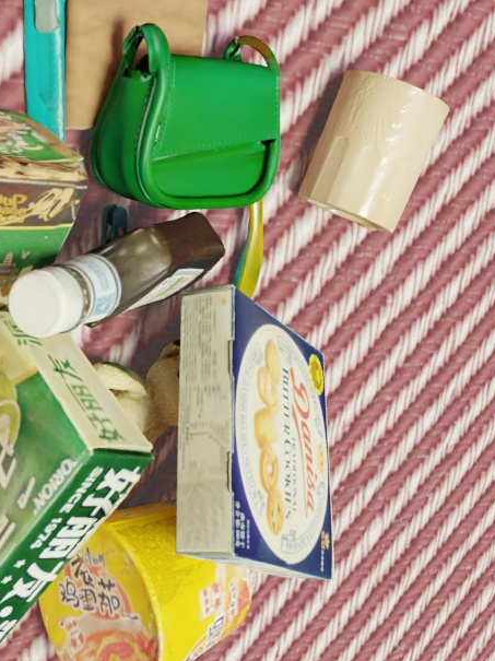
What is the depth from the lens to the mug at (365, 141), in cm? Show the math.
Edges: (401, 79), (343, 218)
Physical size across the line of sight ≈ 11.9 cm
Size in the image = √((401 − 343)² + (218 − 79)²) = 151 px
Focal length ≈ 1000 px
Distance from the camera = focal length × physical size / size in the image = 1000 × 11.9 / 151 = 78.8 cm
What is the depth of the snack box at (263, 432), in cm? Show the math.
Edges: (239, 291), (239, 565)
Physical size across the line of sight ≈ 19.9 cm
Size in the image = 565 − 291 = 274 px
Distance from the camera = focal length × physical size / size in the image = 1000 × 19.9 / 274 = 72.6 cm
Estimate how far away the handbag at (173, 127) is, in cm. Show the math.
Edges: (92, 129), (280, 129)
Physical size across the line of sight ≈ 12.6 cm
Size in the image = 280 − 92 = 188 px
Distance from the camera = focal length × physical size / size in the image = 1000 × 12.6 / 188 = 67.0 cm
